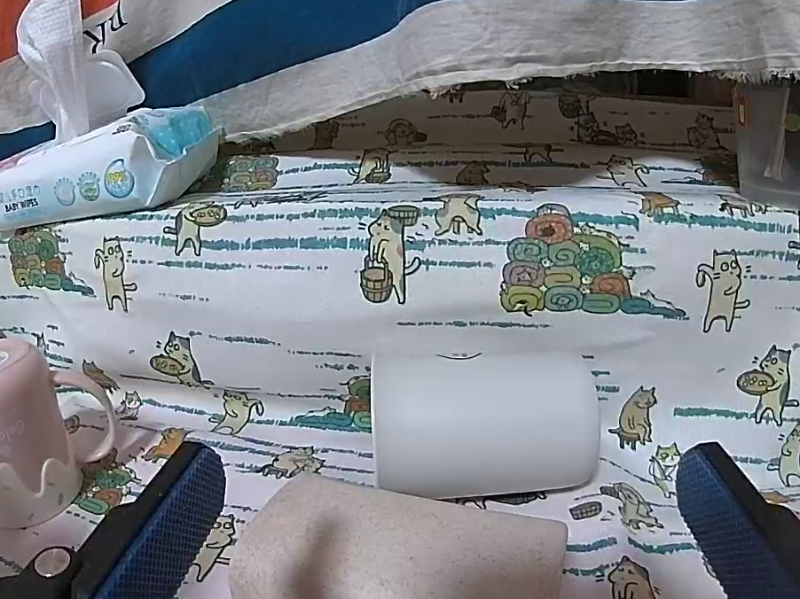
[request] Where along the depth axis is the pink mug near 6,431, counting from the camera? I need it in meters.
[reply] Approx. 0.212 m
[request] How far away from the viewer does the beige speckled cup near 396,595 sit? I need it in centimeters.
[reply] Approx. 14.2 cm
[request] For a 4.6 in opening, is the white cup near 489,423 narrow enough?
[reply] Yes
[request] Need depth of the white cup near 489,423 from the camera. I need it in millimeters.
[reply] Approx. 251 mm
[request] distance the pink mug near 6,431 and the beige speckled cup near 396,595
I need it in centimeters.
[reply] Approx. 23.5 cm
